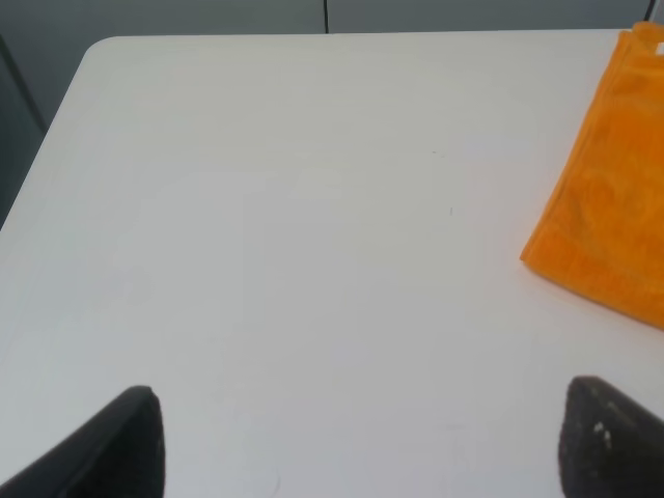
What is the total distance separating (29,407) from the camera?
0.403 metres

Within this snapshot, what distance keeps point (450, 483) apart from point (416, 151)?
286 millimetres

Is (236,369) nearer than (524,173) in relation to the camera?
Yes

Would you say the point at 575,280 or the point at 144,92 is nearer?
the point at 575,280

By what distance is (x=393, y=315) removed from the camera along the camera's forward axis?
0.442 m

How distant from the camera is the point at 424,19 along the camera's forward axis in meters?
0.775

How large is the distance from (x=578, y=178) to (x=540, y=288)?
0.305ft

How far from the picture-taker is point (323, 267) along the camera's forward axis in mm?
471

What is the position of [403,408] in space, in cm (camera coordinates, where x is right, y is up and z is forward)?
(4.6, -10.2, 39.8)

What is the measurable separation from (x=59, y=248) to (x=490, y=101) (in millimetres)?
396

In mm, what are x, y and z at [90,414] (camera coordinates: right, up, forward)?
(-150, -105, 398)

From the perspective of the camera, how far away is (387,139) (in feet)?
1.839

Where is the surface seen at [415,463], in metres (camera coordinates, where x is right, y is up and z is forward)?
(0.050, -0.128, 0.375)

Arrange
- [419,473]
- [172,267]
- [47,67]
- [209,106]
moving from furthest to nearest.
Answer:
[47,67]
[209,106]
[172,267]
[419,473]

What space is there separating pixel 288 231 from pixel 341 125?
135 millimetres

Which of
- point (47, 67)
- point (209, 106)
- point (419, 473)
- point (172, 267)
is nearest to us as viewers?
point (419, 473)

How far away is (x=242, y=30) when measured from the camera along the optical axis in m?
0.793

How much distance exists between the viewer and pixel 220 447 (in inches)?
15.08

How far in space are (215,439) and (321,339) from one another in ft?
0.309

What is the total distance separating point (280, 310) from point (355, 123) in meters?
0.211

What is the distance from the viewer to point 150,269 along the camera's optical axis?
47.2 centimetres

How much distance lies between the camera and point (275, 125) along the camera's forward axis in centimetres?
57.6

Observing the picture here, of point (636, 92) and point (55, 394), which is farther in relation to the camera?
point (636, 92)
